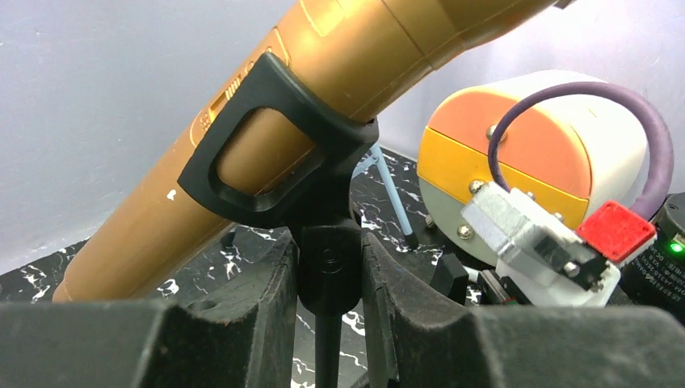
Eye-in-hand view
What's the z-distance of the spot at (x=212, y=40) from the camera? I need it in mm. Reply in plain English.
Seen from the camera, the spot at (x=212, y=40) lies at a depth of 594mm.

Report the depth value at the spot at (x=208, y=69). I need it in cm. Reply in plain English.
The spot at (x=208, y=69) sits 60.9cm from the camera.

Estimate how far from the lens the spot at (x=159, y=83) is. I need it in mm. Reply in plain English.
The depth of the spot at (x=159, y=83) is 559mm.

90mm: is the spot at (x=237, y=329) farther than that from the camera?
No

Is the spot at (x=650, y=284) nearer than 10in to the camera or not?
Yes

